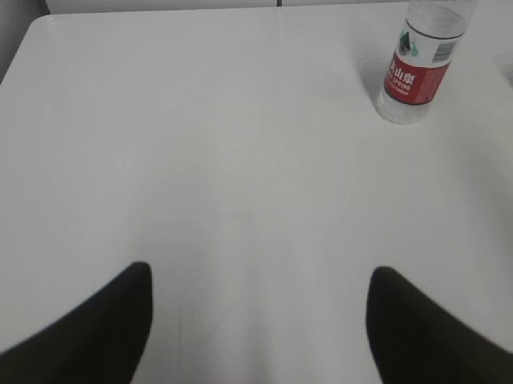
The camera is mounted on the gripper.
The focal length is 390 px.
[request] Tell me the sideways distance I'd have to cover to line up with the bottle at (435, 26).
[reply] Right 162 millimeters
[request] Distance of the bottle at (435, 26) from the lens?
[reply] Around 372 millimeters
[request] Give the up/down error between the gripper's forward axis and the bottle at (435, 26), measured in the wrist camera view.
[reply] Up 79 millimeters
